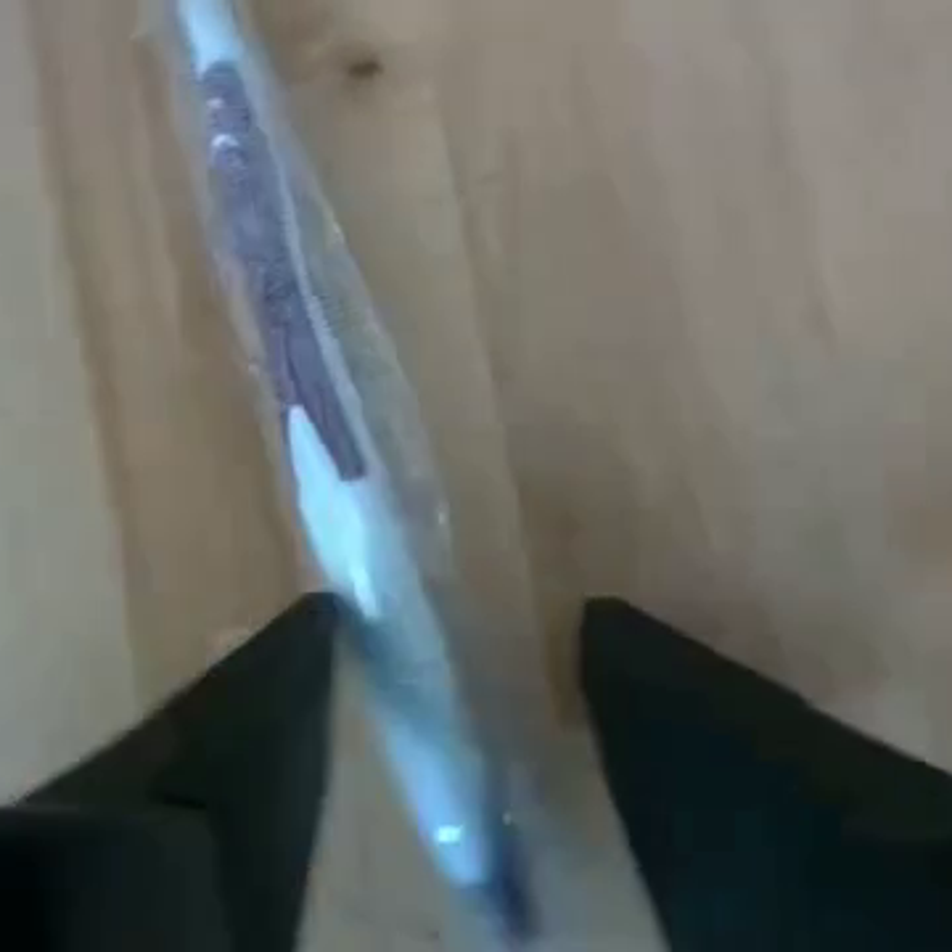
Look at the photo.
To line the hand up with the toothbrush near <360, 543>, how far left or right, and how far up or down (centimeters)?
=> left 1.2 cm, then up 2.0 cm
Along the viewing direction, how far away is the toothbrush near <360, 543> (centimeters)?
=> 8.7 cm
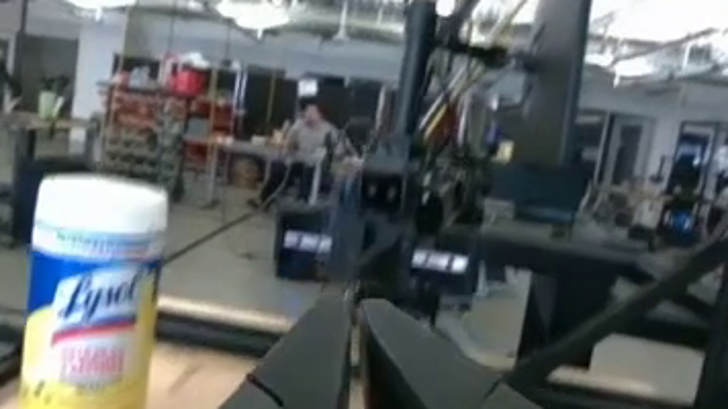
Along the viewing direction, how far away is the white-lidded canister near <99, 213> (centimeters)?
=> 51.8 cm
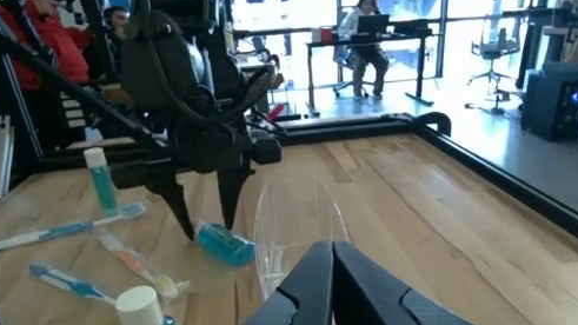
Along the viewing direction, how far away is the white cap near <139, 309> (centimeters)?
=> 20.8 cm
